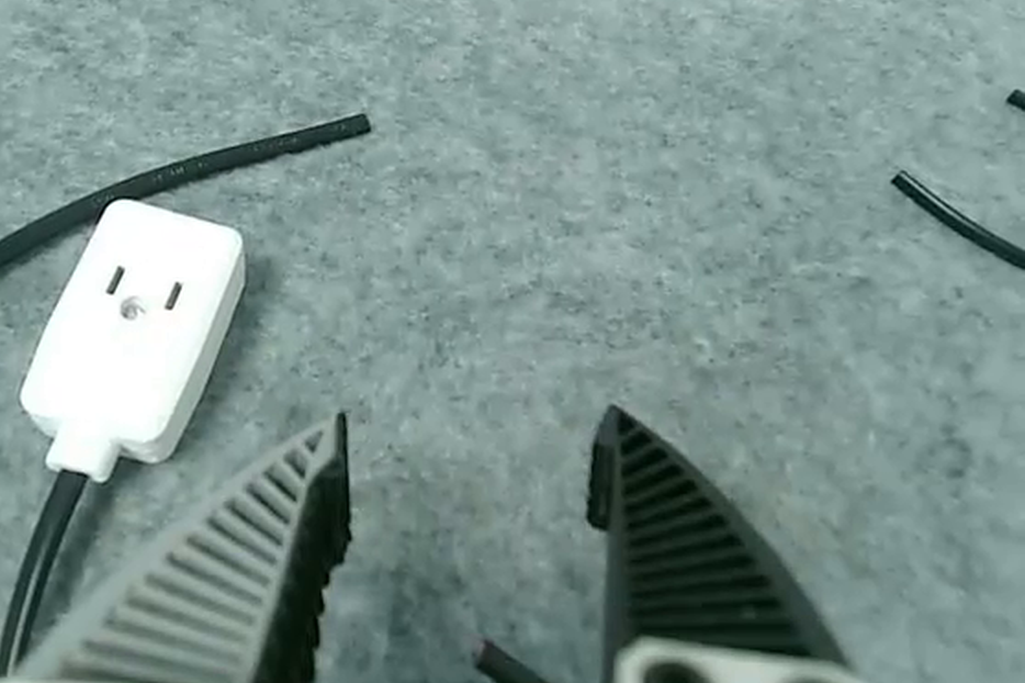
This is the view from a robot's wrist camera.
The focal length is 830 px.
Query: Suppose the single outlet gets flicked horizontally so it crosses the whole picture before leaving. Does it go right or left?
Result: Right.
Query: If this photo were placed immediately to the right of another photo, would the single outlet be closer to the join than to this photo's outer edge?
Result: Yes.
